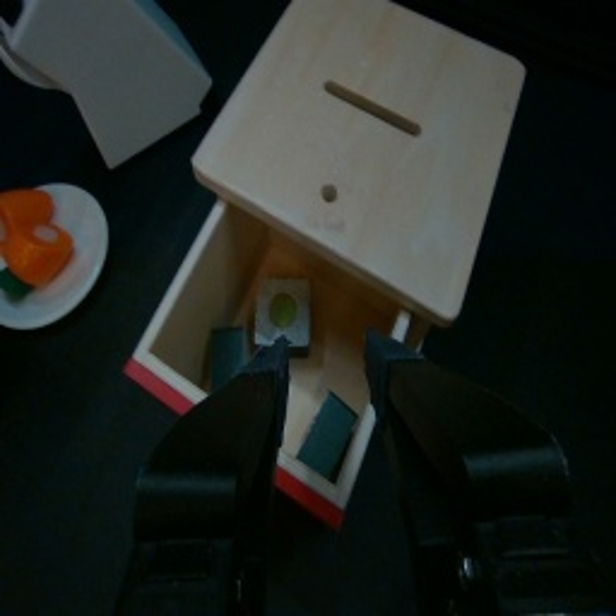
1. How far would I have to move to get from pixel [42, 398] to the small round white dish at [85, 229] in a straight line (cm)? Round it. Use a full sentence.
A string stretched from pixel [42, 398] to the small round white dish at [85, 229] would measure 12 centimeters.
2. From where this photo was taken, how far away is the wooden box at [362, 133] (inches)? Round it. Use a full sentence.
From the viewpoint of this photo, the wooden box at [362, 133] is 10 inches away.
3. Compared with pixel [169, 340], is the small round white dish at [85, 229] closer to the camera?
No
